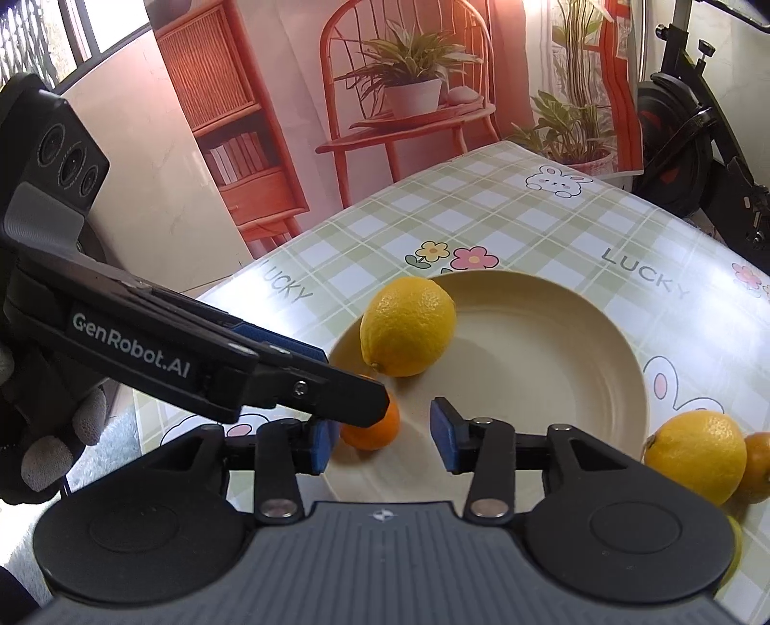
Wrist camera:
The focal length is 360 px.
**Question:** will need to grip the large lemon, how wide is it
(Unit: cm) Return JSON.
**Answer:** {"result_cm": 5.3}

**Question:** Distance of the beige plate from the lens, in cm? Return JSON.
**Answer:** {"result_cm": 21.1}

